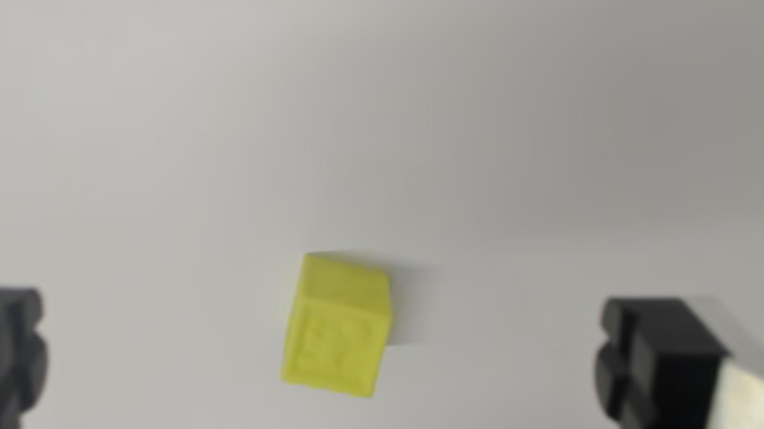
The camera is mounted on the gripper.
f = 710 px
Input: Need depth of the yellow cube from the camera. Answer in mm. Number only.
Output: 401
Input: How wide must the gripper open to fit around the yellow cube, in mm? Number only.
Output: 57
